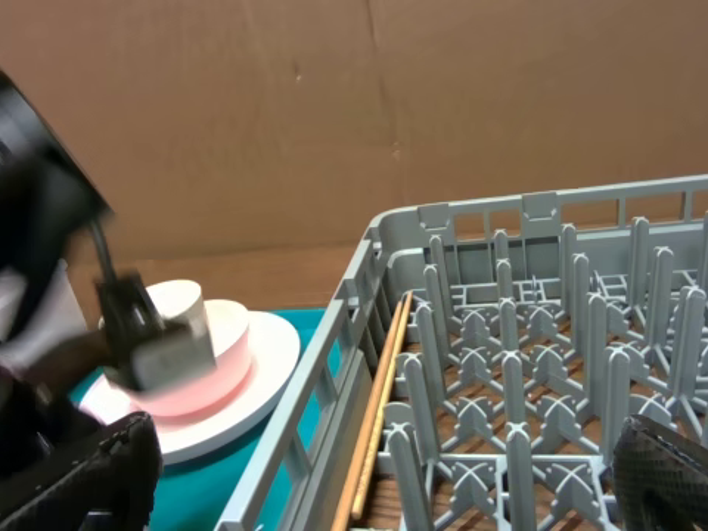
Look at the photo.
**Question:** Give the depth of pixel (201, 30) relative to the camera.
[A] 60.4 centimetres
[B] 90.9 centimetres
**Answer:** [A] 60.4 centimetres

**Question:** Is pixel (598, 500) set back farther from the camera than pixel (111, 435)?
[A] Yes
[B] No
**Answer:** [A] Yes

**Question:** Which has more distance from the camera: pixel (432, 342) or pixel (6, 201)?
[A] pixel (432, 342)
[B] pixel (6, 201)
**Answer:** [A] pixel (432, 342)

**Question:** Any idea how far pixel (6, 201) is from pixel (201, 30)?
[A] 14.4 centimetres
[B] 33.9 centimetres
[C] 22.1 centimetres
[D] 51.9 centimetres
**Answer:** [D] 51.9 centimetres

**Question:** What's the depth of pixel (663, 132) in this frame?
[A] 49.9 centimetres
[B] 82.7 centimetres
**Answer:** [A] 49.9 centimetres

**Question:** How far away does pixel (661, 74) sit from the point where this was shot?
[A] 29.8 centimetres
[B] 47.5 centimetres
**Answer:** [B] 47.5 centimetres

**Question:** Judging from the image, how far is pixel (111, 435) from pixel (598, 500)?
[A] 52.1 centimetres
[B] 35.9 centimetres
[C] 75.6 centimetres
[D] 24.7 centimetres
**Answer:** [D] 24.7 centimetres

